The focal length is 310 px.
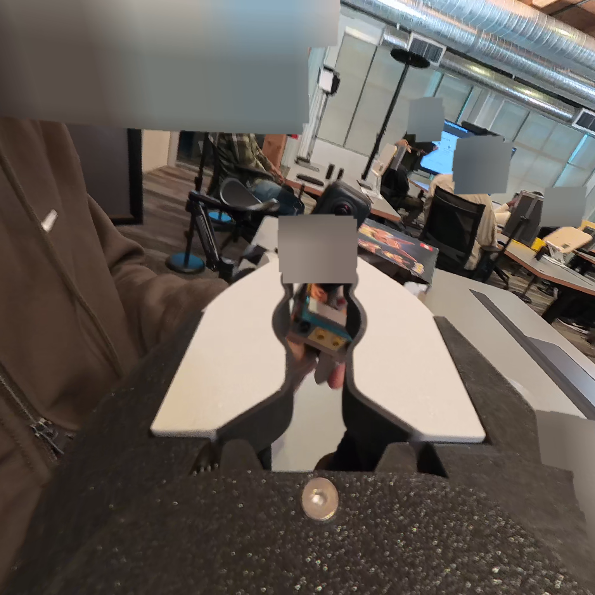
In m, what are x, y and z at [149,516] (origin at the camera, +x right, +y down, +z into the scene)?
(-0.022, 0.033, 0.051)

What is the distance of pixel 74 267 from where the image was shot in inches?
11.11

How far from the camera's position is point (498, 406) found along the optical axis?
0.223ft

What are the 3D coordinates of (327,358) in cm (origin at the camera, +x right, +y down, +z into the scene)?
(2.0, 3.7, 19.6)

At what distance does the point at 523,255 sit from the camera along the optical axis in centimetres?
237.7

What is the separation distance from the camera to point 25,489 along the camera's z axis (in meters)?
0.208

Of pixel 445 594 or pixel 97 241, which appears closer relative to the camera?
pixel 445 594

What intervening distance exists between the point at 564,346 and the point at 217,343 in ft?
2.781

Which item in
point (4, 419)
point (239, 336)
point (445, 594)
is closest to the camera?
point (445, 594)

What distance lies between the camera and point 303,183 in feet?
6.227

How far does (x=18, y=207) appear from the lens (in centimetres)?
22.8

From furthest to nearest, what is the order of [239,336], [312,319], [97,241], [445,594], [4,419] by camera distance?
[97,241] → [4,419] → [312,319] → [239,336] → [445,594]

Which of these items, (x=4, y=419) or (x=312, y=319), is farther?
(x=4, y=419)

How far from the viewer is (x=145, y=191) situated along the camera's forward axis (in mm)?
3075

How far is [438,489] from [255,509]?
0.030 m

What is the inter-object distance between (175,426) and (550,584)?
2.57 inches

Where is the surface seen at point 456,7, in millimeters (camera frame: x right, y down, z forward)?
(1976, -3588, 3526)

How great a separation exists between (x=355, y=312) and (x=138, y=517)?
0.227ft

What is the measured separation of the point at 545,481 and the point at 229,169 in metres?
2.256

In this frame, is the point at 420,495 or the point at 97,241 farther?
the point at 97,241

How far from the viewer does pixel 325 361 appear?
19.8 cm

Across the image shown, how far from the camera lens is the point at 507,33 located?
3609mm

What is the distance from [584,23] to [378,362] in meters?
6.336
